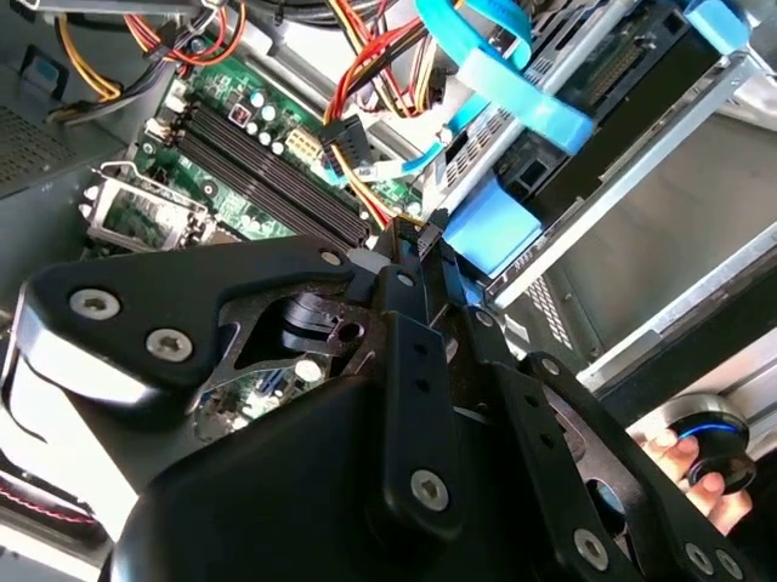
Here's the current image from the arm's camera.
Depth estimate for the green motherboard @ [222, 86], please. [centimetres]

About 28.1 cm from the camera.

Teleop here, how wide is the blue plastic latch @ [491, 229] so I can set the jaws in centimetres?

2.6 cm wide.

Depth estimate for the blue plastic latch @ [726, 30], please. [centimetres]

I'd say 12.5 cm.

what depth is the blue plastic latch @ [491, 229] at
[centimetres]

Approximately 16.3 cm.

